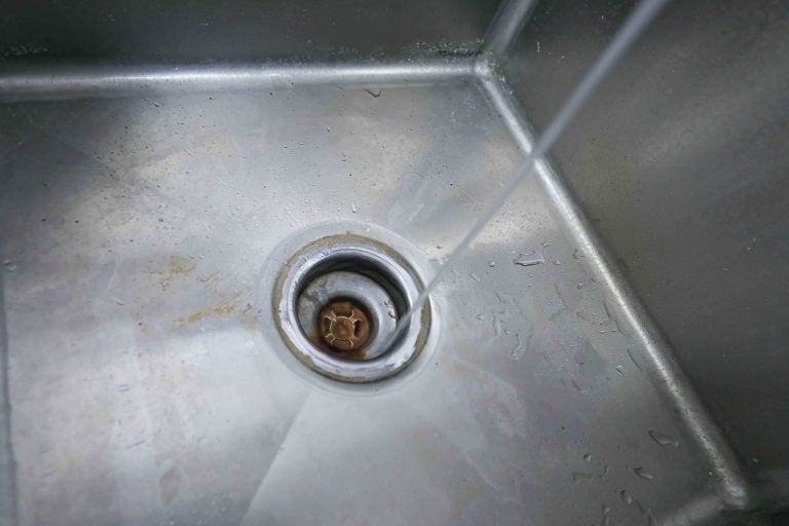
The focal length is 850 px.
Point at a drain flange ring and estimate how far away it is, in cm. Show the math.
Pixel: (351, 306)
Edge pixels: (290, 261), (413, 360)
Apparent size = √((413 - 290)² + (360 - 261)²) = 158 px
Actual size ≈ 11.0 cm
Depth = focal length × actual size / apparent size = 850 × 11.0 / 158 = 59.2 cm
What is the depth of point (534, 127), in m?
0.670
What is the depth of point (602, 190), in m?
0.621
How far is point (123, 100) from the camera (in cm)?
58.4
